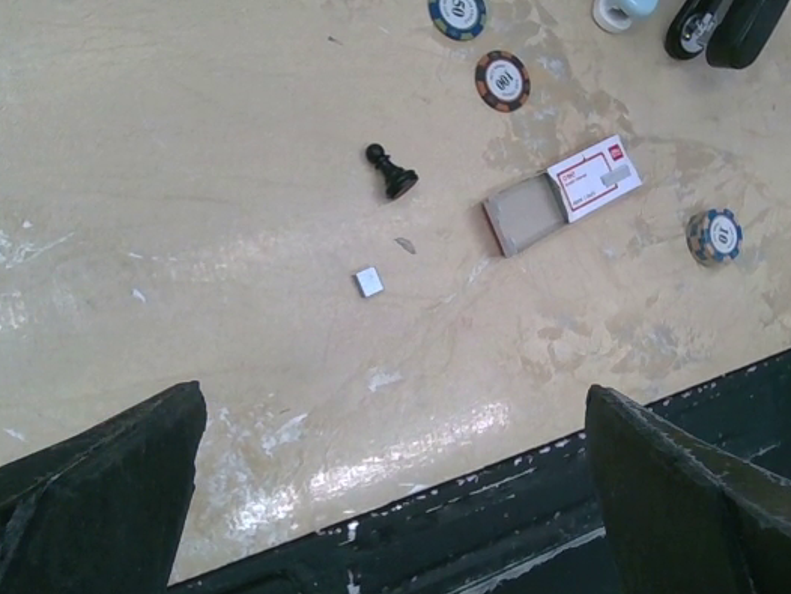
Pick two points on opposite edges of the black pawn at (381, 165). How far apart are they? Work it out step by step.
Physical span ≈ 3.5 cm
Edge pixels: (365, 148), (406, 190)
Apparent span = √((406 − 365)² + (190 − 148)²) = 59 px
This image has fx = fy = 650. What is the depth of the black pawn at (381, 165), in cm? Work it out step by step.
Distance from the camera = focal length × physical span / apparent span = 650 × 3.5 / 59 = 38.6 cm
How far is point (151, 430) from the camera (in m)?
0.12
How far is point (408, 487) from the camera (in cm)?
36.9
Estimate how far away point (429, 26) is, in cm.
39.6
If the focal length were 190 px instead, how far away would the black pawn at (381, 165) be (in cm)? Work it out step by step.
Distance from the camera = focal length × physical span / apparent span = 190 × 3.5 / 59 = 11.3 cm
